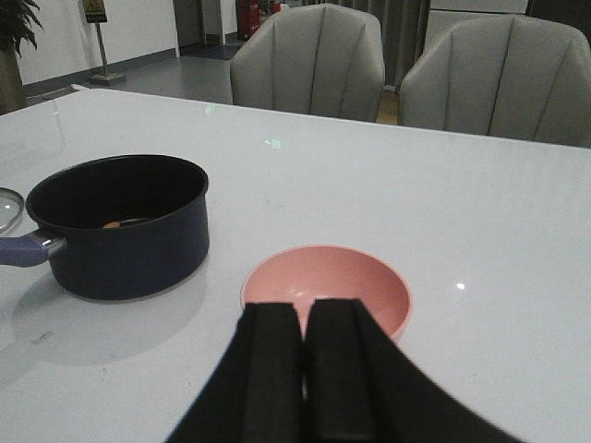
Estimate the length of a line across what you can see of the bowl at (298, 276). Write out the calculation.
True span ≈ 13.2 cm
Opposite edges: (243, 283), (410, 297)
Apparent span = √((410 - 243)² + (297 - 283)²) = 168 px
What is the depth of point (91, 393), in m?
0.344
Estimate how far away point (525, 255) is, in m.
0.513
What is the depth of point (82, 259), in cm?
40.7
